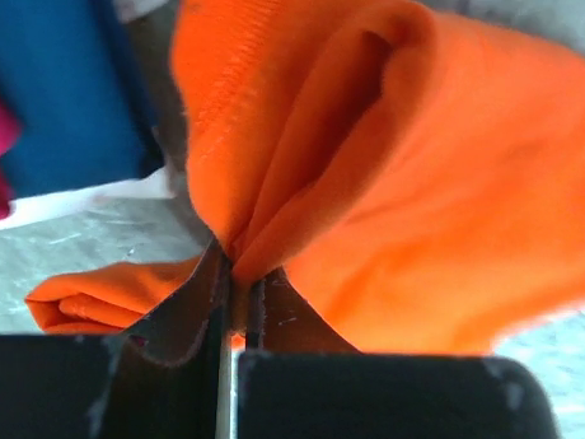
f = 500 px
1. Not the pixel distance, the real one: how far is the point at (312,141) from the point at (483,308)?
approx. 0.15 metres
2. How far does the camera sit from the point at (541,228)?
approx. 0.21 metres
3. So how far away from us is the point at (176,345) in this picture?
approx. 0.07 metres
